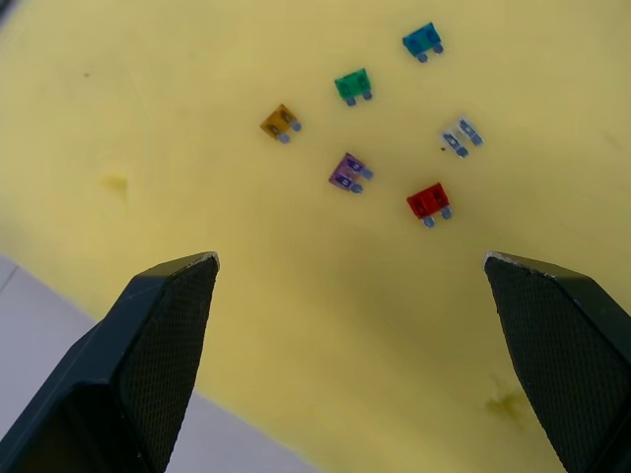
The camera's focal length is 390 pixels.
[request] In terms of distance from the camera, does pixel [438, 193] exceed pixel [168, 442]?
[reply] yes
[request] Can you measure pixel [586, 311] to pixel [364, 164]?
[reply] 15.4 centimetres
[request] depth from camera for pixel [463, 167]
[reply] 19.7 centimetres
